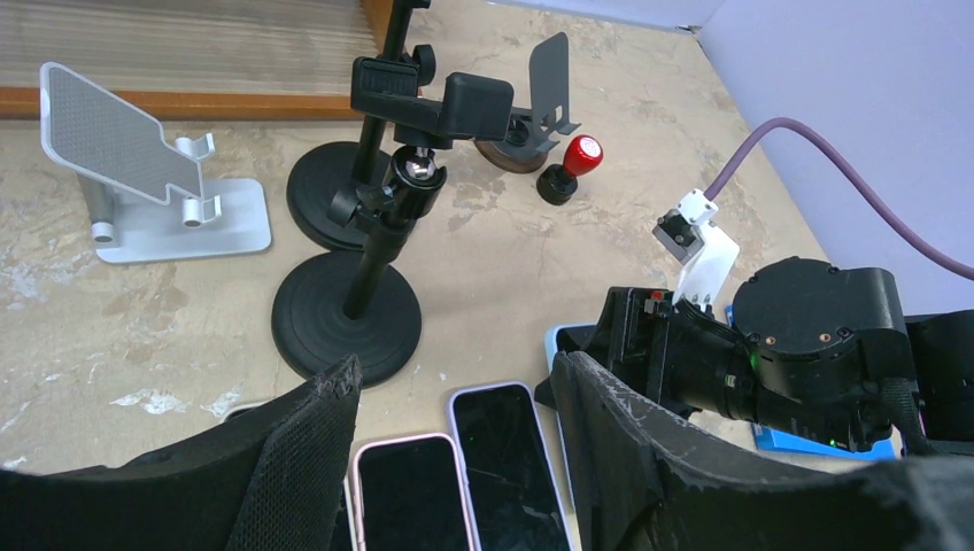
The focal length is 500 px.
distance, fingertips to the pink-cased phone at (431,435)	238 mm
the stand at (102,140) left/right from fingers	207 mm left
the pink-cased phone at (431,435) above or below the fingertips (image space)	below
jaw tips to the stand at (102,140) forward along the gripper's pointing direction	156 mm
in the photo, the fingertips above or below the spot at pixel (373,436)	above
